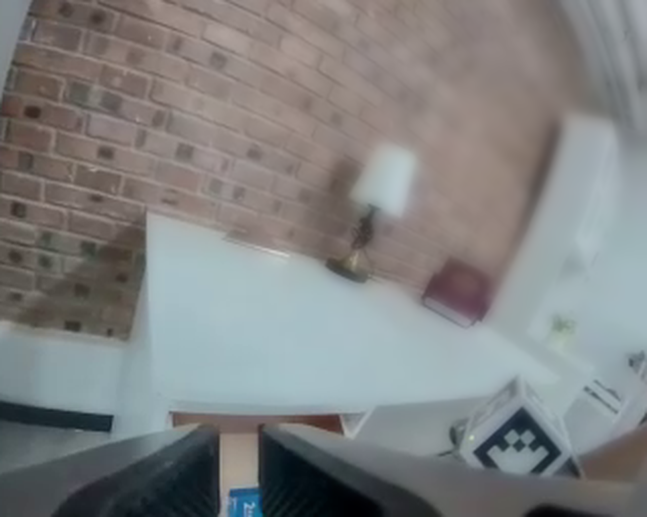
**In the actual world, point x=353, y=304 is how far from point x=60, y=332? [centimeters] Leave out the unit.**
78

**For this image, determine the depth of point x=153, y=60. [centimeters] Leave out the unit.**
55

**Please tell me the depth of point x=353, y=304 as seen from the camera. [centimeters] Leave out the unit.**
68

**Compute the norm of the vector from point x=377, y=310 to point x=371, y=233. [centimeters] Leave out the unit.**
28

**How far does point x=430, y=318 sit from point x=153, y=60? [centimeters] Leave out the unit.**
96

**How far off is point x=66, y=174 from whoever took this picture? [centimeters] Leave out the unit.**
52

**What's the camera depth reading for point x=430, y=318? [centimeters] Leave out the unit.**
88

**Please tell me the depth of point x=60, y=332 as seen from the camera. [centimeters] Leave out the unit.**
62

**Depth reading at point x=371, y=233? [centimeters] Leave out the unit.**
92

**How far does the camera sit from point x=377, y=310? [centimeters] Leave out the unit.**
71

